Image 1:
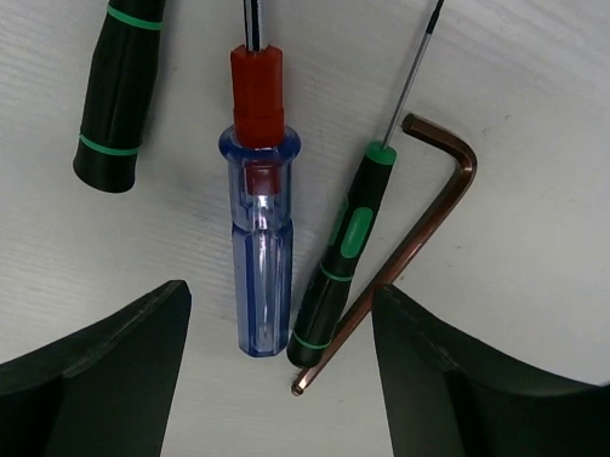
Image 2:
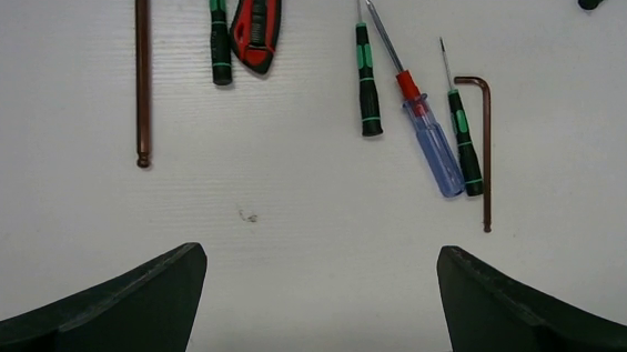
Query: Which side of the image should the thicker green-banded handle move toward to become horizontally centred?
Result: left
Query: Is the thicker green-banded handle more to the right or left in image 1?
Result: left
